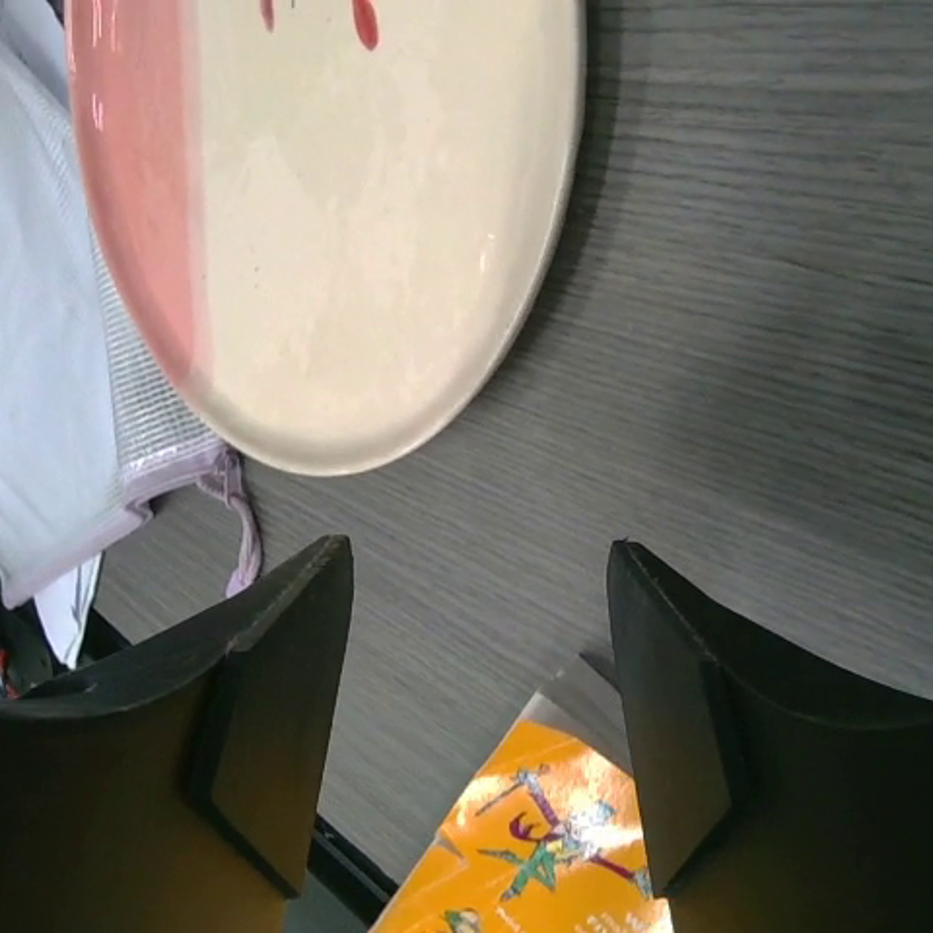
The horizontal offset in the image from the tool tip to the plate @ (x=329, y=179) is 0.042 m to the left.
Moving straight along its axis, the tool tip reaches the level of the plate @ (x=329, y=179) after 0.112 m.
